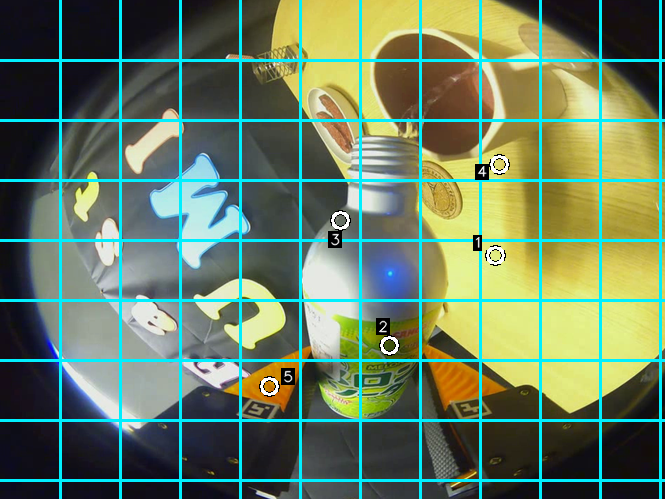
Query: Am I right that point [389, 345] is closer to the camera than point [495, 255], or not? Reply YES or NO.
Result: YES
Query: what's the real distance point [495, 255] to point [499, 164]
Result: approximately 14.2 cm
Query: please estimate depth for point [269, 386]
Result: approximately 9.4 cm
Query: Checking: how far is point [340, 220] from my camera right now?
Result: approximately 8.7 cm
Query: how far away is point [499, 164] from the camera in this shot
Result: approximately 16.6 cm
